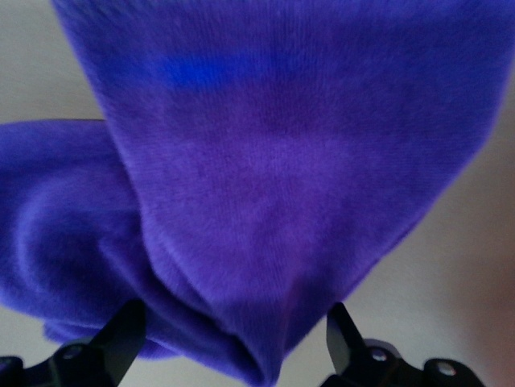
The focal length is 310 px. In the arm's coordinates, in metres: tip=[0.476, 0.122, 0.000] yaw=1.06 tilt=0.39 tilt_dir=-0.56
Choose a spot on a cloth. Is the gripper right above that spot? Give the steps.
Cloth: at (265, 177)
Going straight down, the gripper lands at: (239, 308)
Error right in the picture ≈ 0.014 m
Error up in the picture ≈ 0.082 m
Picture right, in the arm's axes = (cos(yaw), sin(yaw)) = (cos(1.06), sin(1.06)) = (0.489, 0.872)
Picture up, in the arm's axes = (-sin(yaw), cos(yaw)) = (-0.872, 0.489)
Move = error right × picture right + error up × picture up = 0.014 × (0.489, 0.872) + 0.082 × (-0.872, 0.489) = (-0.065, 0.052) m
Target = tip + move = (0.476, 0.122) + (-0.065, 0.052) = (0.411, 0.174) m
Distance to move = √((-0.065)² + 0.052²) = 0.083 m
Lined up (within 0.02 m)? 0.083 ≥ 0.02, so no
